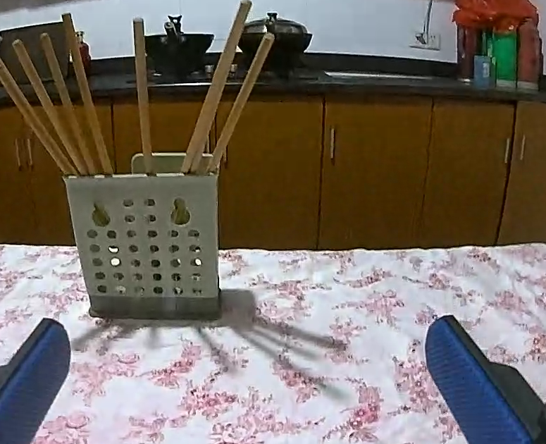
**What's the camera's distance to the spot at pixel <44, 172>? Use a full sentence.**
The camera sees the spot at pixel <44, 172> at a depth of 1.516 meters.

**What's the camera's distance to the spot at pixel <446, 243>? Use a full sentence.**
The camera sees the spot at pixel <446, 243> at a depth of 1.720 meters.

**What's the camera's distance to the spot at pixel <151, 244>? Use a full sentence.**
The camera sees the spot at pixel <151, 244> at a depth of 0.368 meters.

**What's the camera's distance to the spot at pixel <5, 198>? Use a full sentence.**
The camera sees the spot at pixel <5, 198> at a depth of 1.548 meters.

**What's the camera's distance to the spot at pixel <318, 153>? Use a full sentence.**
The camera sees the spot at pixel <318, 153> at a depth of 1.555 meters.

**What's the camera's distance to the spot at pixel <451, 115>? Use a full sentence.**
The camera sees the spot at pixel <451, 115> at a depth of 1.520 meters.

